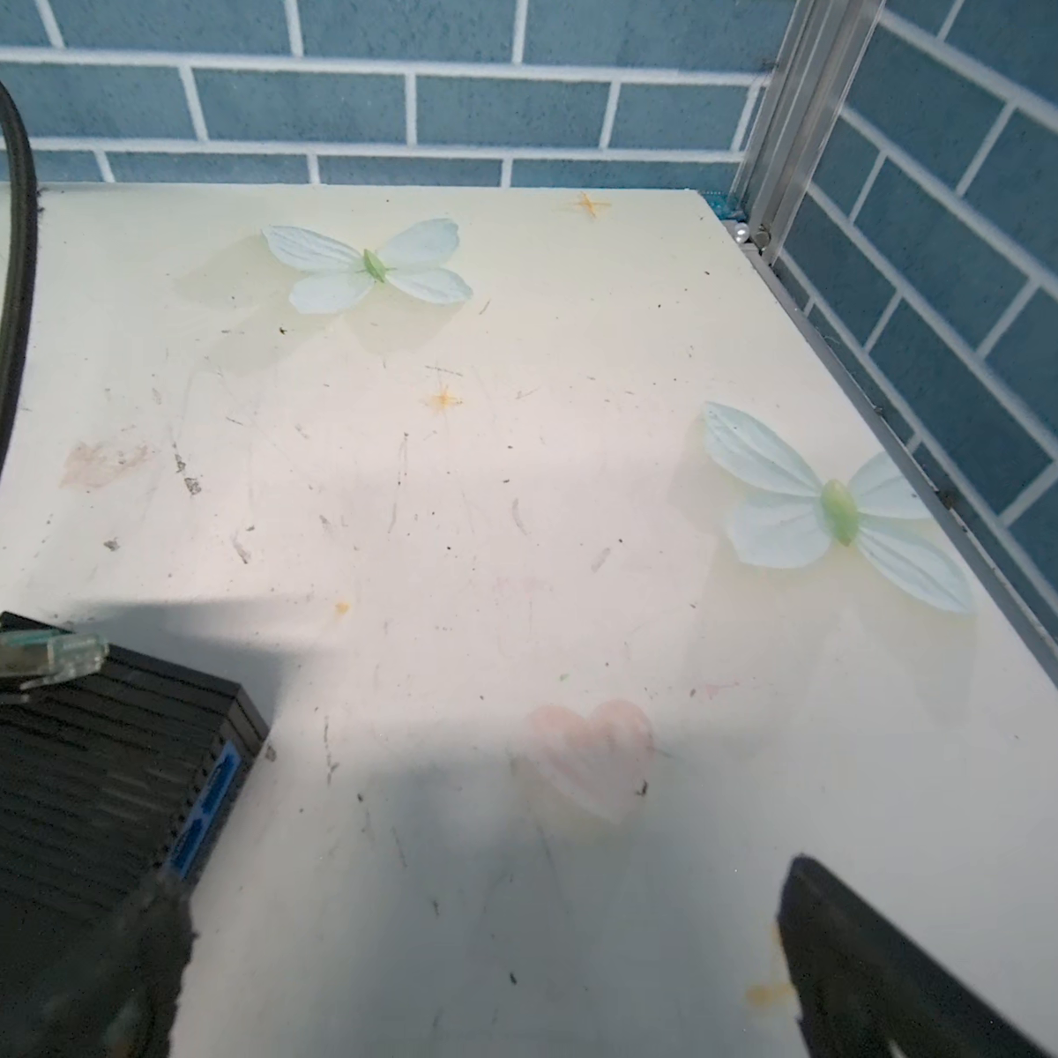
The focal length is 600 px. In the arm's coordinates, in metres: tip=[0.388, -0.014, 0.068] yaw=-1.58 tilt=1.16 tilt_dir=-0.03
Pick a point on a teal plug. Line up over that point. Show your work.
Teal plug: pixel (18, 659)
Where the gripper would land: (462, 955)
Gap right in the picture ≈ -0.091 m
Gap up in the picture ≈ 0.042 m
Picture right, in the arm's axes = (cos(yaw), sin(yaw)) = (cos(-1.58), sin(-1.58)) = (-0.009, -1.000)
Picture up, in the arm's axes = (-sin(yaw), cos(yaw)) = (1.000, -0.009)
Move = gap right · picture right + gap up · picture up = -0.091 · (-0.009, -1.000) + 0.042 · (1.000, -0.009) = (0.043, 0.091) m
New position = tip + move = (0.388, -0.014) + (0.043, 0.091) = (0.431, 0.077) m
Length of the move = √(0.043² + 0.091²) = 0.101 m
Already lined up (within 0.02 m)? 0.101 ≥ 0.02, so no
